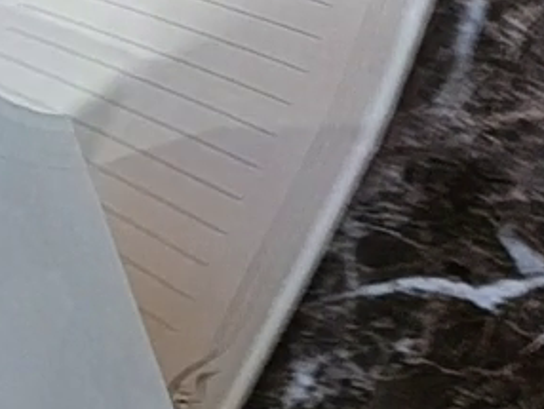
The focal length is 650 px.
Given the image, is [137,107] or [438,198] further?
[137,107]

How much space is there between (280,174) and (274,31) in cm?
4.9

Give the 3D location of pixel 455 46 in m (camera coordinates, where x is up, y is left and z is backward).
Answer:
(0.050, -0.060, -0.201)

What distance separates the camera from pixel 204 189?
215 millimetres

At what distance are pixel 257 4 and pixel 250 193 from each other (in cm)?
6.6

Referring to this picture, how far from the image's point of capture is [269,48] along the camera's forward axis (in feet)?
0.708

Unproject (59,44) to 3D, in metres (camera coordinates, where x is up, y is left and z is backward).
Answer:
(0.063, 0.081, -0.240)

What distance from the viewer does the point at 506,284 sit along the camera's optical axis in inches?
7.48

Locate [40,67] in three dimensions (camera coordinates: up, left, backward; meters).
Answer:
(0.055, 0.089, -0.241)

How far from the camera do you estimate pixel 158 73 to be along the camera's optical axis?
0.227 meters

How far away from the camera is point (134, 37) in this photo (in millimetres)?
232

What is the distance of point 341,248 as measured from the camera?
0.675 feet

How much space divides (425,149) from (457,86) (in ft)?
0.074

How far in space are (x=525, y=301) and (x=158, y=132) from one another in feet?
0.439

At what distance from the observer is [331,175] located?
204 millimetres

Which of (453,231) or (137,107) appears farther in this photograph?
(137,107)

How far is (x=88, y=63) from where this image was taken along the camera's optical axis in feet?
0.774

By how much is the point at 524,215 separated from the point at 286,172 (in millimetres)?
76

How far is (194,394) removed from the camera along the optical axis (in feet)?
0.680

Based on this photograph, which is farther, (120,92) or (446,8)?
(120,92)

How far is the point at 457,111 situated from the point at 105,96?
12.4 cm
